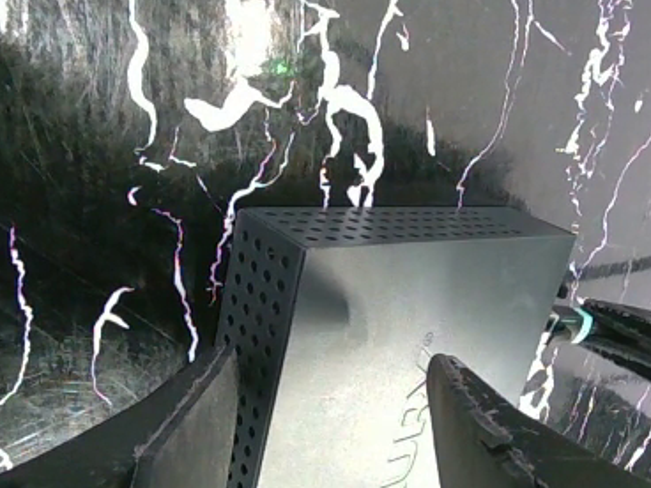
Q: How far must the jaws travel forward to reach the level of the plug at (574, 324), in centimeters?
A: 6.1 centimeters
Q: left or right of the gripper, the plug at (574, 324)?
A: right
